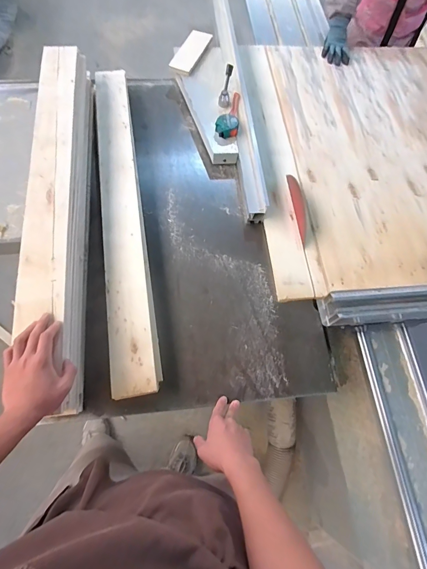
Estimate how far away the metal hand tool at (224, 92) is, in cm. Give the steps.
Opposite edges: (227, 63), (223, 108)
Real size across the view: about 13.0 cm
Size in pixels = sqrt((227 - 223)^2 + (108 - 63)^2) = 45 px
Focal length: about 320 px
Distance = focal length * real size / size in pixels = 320 * 13.0 / 45 = 92.4 cm
